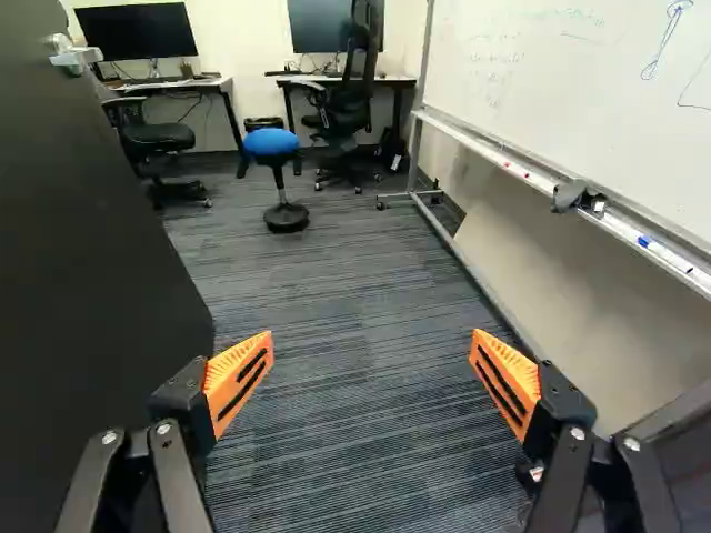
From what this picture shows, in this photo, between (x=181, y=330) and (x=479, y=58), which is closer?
(x=181, y=330)

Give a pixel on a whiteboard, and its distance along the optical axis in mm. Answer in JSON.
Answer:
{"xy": [567, 99], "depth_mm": 765}

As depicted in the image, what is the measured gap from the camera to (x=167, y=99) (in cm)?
251.4

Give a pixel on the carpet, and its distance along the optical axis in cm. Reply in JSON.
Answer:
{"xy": [333, 278], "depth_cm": 150.1}

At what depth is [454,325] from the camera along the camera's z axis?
125.4 centimetres

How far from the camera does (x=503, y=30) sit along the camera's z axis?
0.970 metres

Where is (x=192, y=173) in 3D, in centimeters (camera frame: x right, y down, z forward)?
(-174.6, -105.6, 264.9)

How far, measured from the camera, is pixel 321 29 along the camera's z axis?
219.5 cm

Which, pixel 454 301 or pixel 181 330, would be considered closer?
pixel 181 330

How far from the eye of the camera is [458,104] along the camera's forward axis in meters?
1.323

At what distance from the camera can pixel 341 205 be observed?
2.175 meters

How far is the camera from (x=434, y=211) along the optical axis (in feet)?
6.919

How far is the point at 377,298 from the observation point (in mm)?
1385

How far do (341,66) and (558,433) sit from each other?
3215 millimetres

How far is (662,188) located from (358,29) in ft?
6.303

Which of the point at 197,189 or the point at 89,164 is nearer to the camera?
the point at 89,164

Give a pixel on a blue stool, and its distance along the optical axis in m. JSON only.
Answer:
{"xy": [273, 144], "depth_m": 1.484}

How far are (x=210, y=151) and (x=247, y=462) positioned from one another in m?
3.187

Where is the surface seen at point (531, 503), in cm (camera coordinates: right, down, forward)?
(47.7, 65.0, 73.8)

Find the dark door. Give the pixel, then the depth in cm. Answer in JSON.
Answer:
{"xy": [89, 267], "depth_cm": 50.2}

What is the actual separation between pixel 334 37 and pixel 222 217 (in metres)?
1.823
